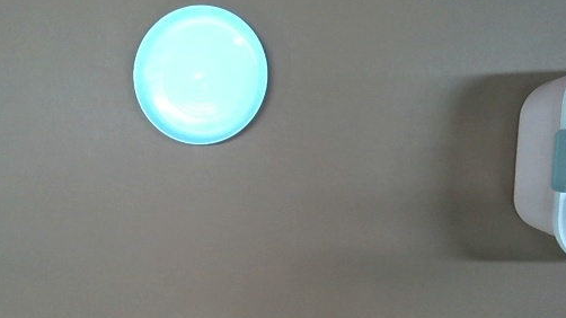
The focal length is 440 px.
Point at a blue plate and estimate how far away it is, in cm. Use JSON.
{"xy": [200, 67], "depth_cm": 60.8}
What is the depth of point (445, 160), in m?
0.604
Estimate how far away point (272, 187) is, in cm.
62.9
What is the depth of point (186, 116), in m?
0.620
